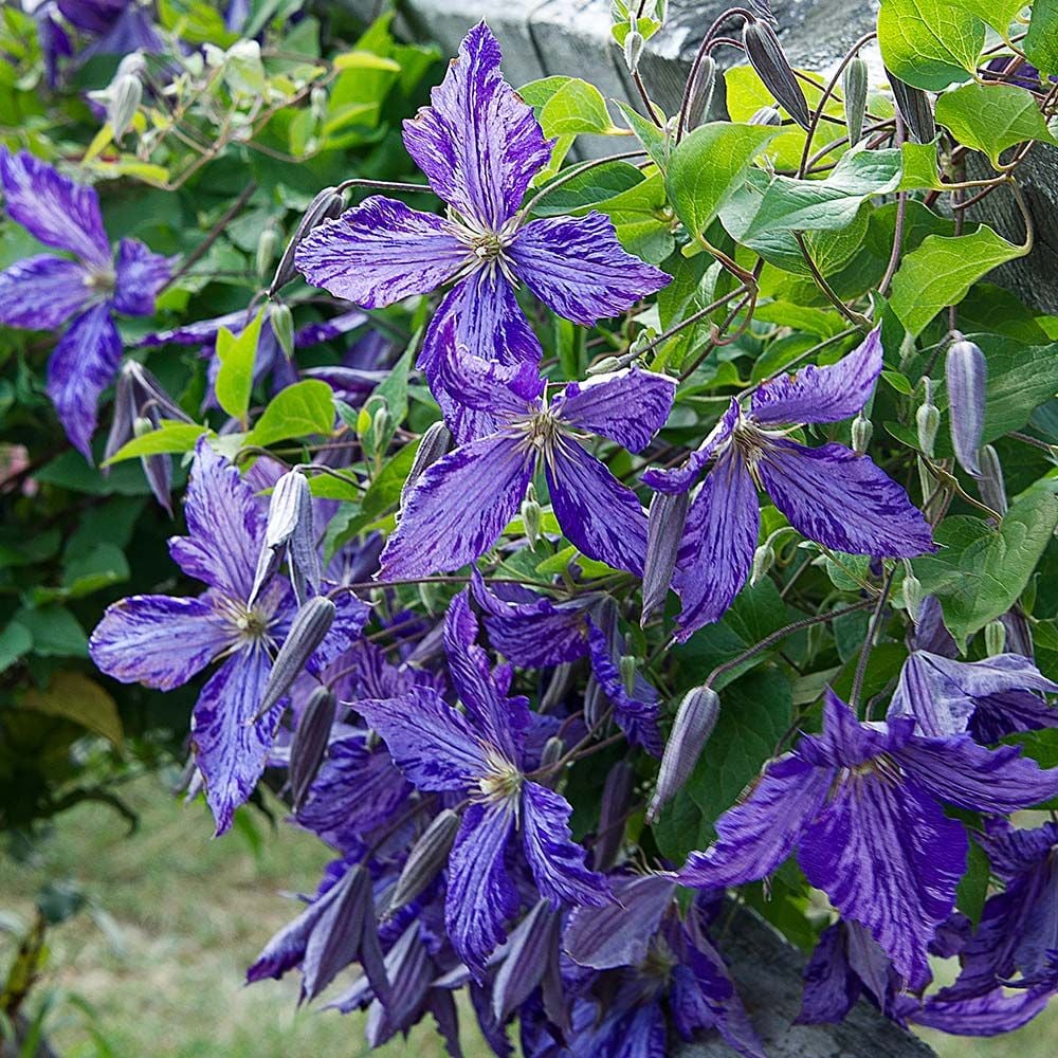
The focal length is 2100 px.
the purple clematis flower at pixel (476,232) ↔ the green leaf at pixel (945,273) distance: 14.2 cm
the point at (491,379) ↔ the purple petal at pixel (887,864) distance: 18.0 cm
the purple clematis flower at pixel (476,232) camera depth: 64.4 cm
depth of the green leaf at pixel (945,273): 62.7 cm
depth to the purple petal at pixel (887,864): 60.4 cm
deeper of the point at (336,787) and the point at (485,57): the point at (336,787)
